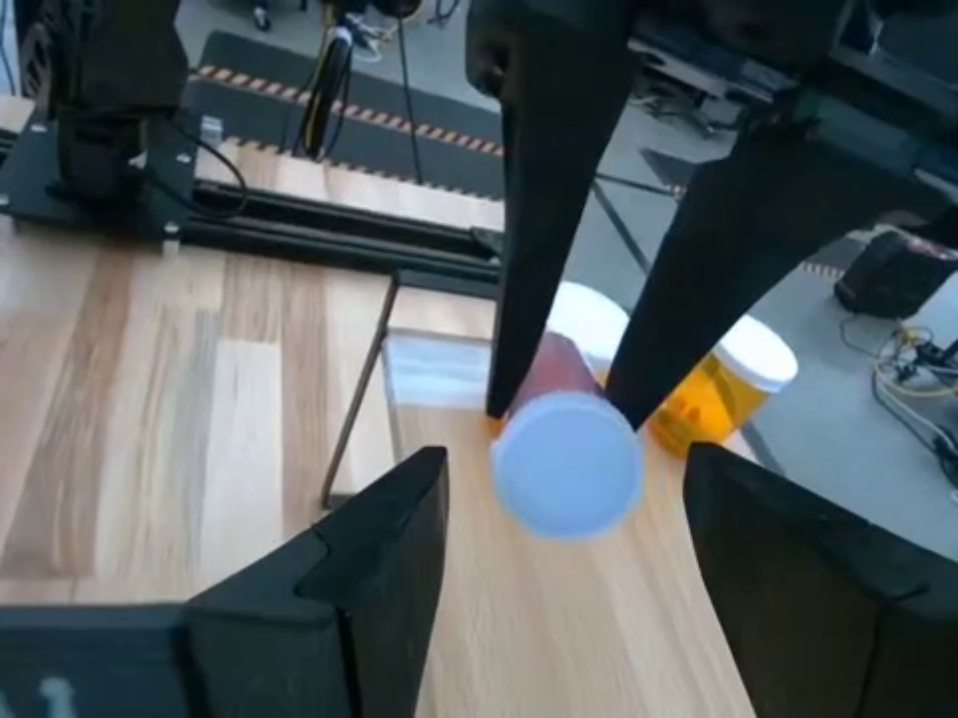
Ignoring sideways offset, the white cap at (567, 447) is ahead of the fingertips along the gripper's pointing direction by 0.7 centimeters.
